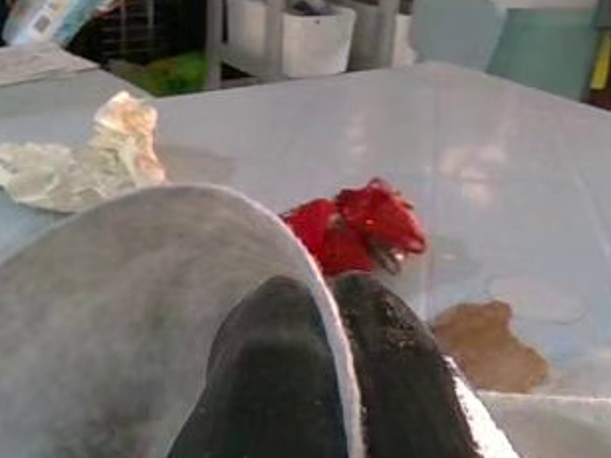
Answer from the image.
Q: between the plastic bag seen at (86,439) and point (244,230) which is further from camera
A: I think the plastic bag seen at (86,439).
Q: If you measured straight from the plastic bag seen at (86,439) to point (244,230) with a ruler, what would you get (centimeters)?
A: Roughly 5.7 centimeters.
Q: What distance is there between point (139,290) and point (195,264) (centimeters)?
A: My estimate is 1.3 centimeters.
